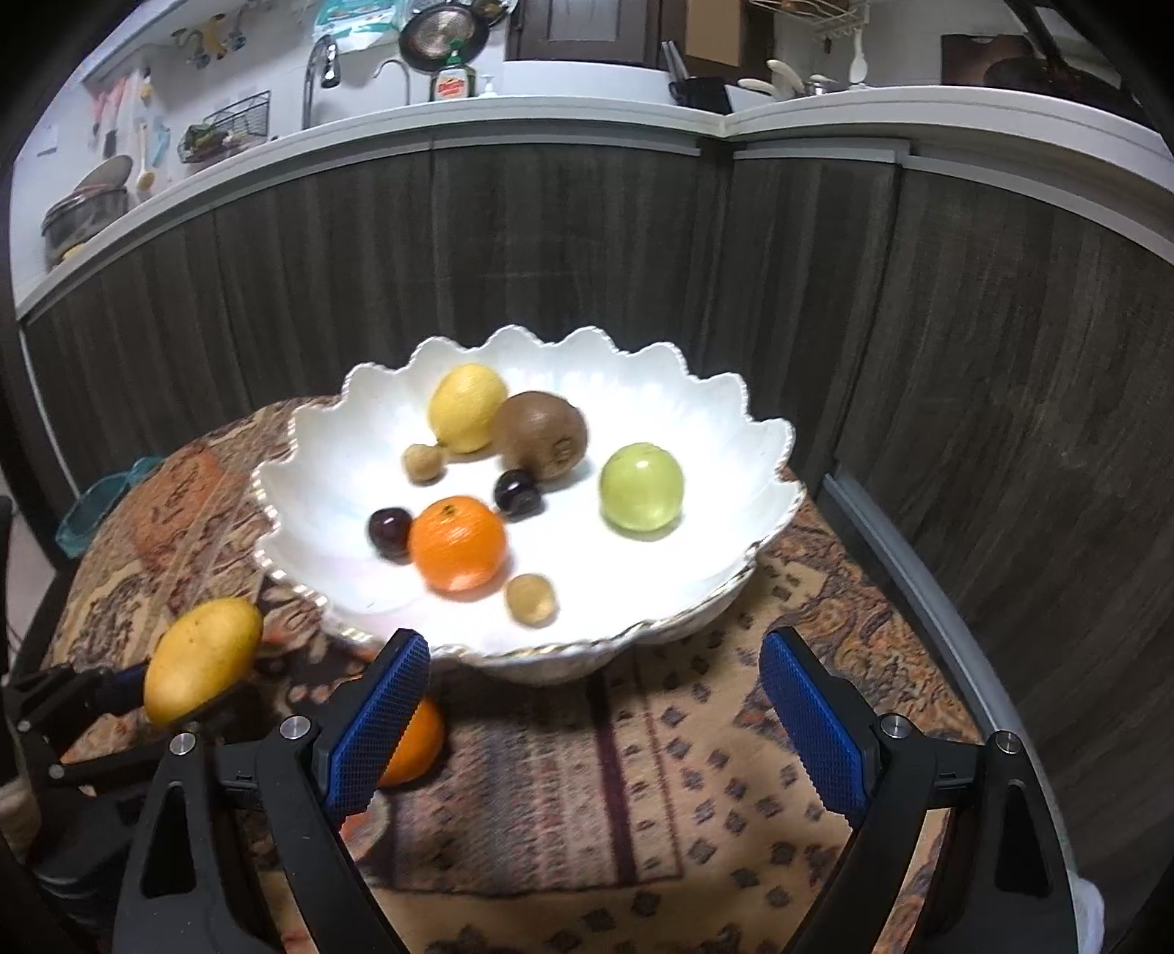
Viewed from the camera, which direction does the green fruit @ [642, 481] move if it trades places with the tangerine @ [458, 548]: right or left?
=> left
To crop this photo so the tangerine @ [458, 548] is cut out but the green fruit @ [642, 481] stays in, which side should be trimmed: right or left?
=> left
